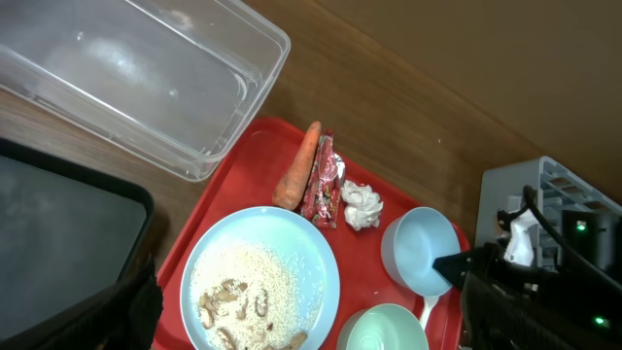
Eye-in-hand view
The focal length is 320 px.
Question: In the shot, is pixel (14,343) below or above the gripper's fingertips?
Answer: Pixel (14,343) appears below the gripper's fingertips in the shot.

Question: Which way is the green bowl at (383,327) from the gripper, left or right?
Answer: Right for the green bowl at (383,327).

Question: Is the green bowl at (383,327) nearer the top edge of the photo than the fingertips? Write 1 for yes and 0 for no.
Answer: 0.

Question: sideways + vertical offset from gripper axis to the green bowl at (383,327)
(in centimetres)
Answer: It's 9.5 cm right and 28.8 cm down.

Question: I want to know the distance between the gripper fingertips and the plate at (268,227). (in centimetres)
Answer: It's 30.0 cm.

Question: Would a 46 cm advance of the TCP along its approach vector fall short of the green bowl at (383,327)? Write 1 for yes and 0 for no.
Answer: 0

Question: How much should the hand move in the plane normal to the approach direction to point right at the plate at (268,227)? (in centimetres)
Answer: Move 5.3 cm left and 15.5 cm down.

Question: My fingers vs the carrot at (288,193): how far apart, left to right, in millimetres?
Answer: About 29 mm left.

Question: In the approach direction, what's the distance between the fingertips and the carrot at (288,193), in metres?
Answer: Roughly 0.265 m ahead of the tips.

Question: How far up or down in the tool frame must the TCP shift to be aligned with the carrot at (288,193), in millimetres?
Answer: Shift 116 mm down.

